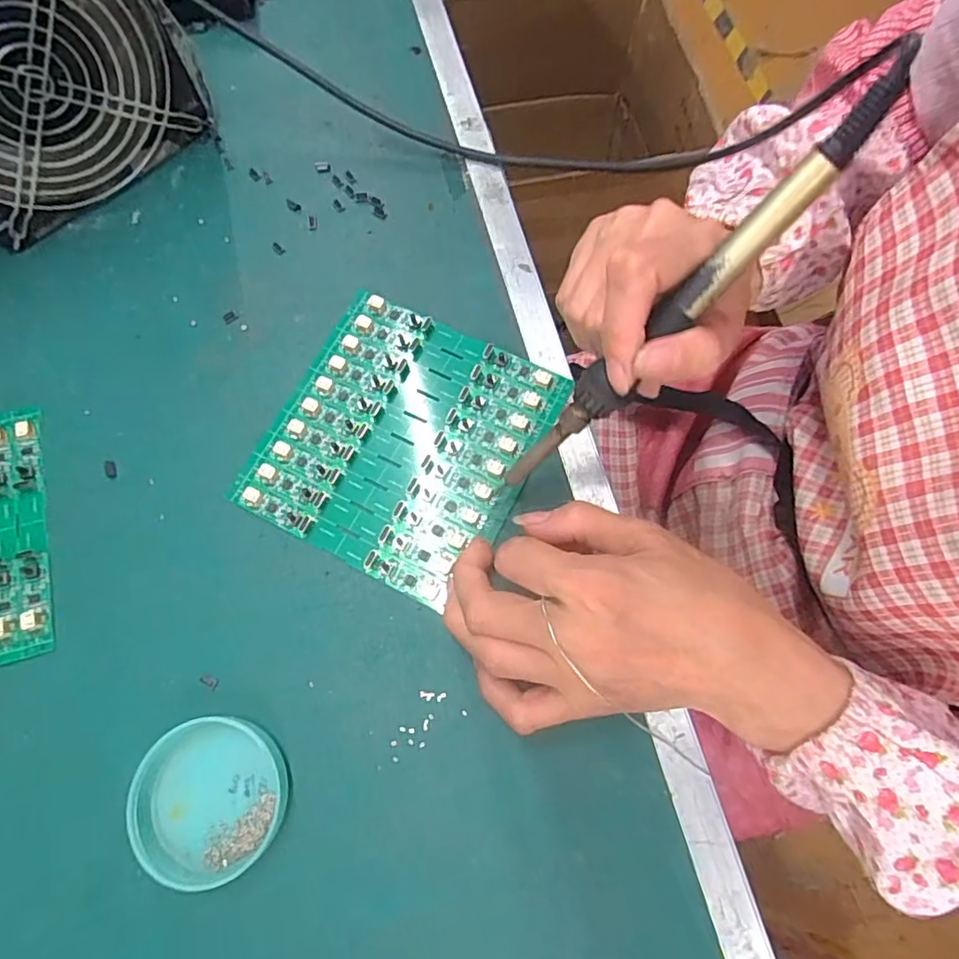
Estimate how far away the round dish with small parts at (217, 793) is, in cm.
25.8
